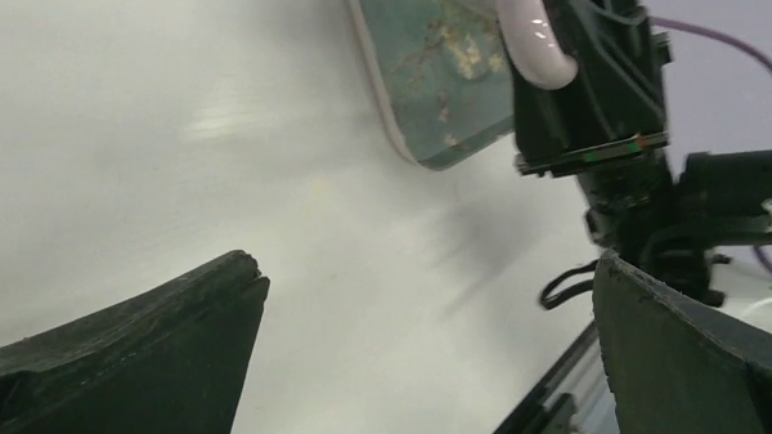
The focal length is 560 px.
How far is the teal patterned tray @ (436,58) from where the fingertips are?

352 mm

